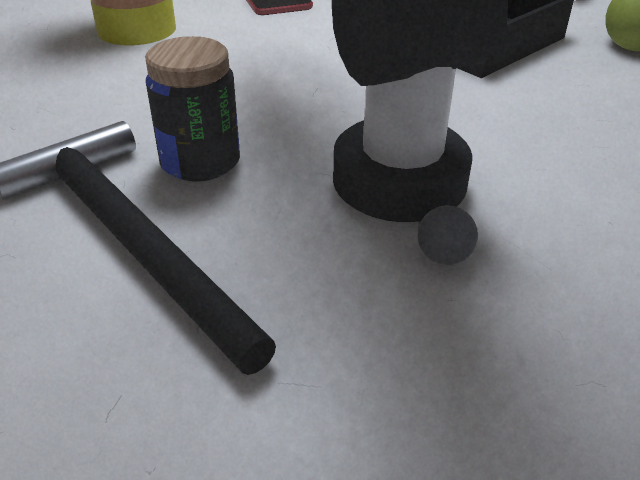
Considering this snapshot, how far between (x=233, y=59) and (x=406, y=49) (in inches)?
13.32

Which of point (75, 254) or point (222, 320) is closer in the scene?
point (222, 320)

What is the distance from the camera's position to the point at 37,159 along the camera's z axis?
0.508m

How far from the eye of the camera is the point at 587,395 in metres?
0.371

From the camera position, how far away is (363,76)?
43.9cm

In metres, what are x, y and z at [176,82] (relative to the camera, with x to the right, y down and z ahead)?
(-0.101, -0.111, 0.472)

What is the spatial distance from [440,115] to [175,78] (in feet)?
0.615

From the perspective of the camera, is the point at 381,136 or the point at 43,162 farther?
the point at 43,162

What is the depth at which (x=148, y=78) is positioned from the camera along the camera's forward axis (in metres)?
0.493

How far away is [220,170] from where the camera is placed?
1.719ft

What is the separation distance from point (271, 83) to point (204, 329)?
343 millimetres

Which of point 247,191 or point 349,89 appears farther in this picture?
point 349,89

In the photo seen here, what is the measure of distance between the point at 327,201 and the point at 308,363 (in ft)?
0.523

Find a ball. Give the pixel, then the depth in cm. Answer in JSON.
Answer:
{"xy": [447, 235], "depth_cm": 42.8}

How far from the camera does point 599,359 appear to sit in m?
0.391

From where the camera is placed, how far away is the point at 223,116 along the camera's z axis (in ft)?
1.640

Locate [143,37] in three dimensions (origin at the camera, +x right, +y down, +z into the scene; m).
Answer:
(-0.192, -0.220, 0.727)

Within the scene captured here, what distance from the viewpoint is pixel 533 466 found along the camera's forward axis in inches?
13.27

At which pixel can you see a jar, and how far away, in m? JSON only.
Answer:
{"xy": [193, 107], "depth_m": 0.482}
